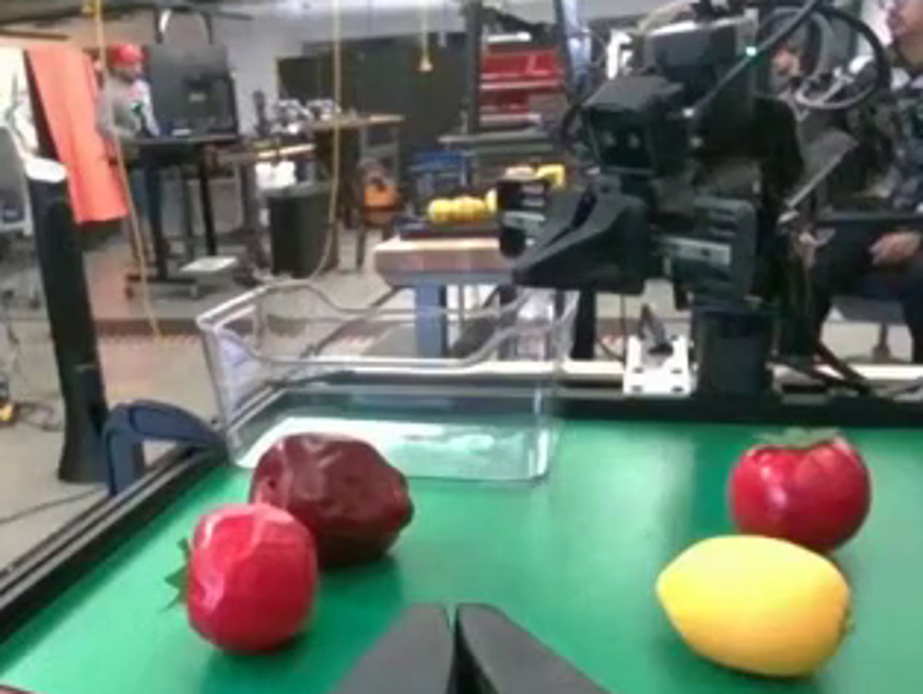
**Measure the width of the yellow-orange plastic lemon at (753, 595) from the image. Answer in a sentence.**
A grasp on the yellow-orange plastic lemon at (753, 595) requires a jaw opening of about 76 mm.

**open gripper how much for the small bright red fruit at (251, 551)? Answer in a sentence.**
Edge to edge, the small bright red fruit at (251, 551) spans 58 mm.

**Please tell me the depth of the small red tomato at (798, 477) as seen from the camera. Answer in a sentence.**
The range from the camera to the small red tomato at (798, 477) is 469 mm.

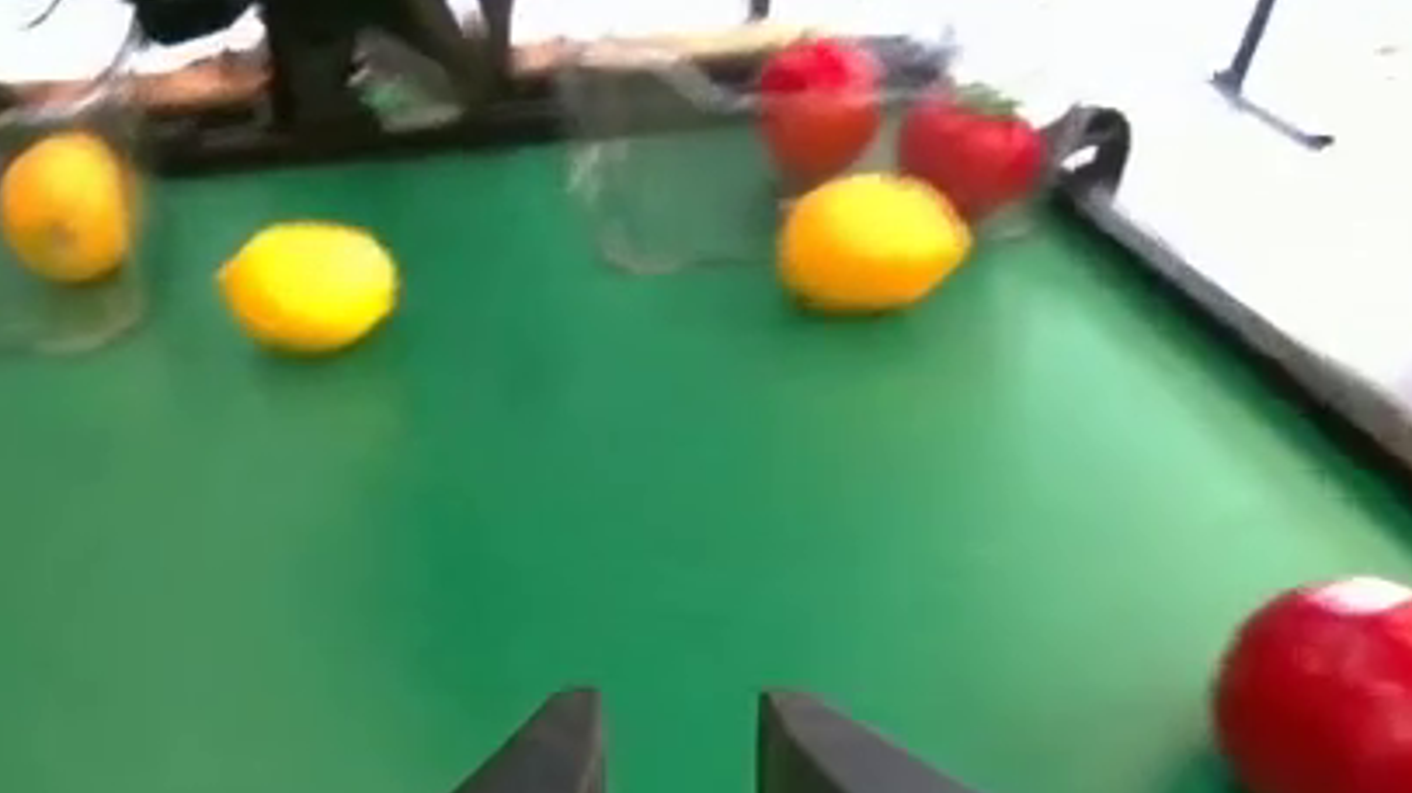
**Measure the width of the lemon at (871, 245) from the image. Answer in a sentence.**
A grasp on the lemon at (871, 245) requires a jaw opening of about 81 mm.

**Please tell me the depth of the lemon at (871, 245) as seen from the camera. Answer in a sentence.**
The range from the camera to the lemon at (871, 245) is 478 mm.

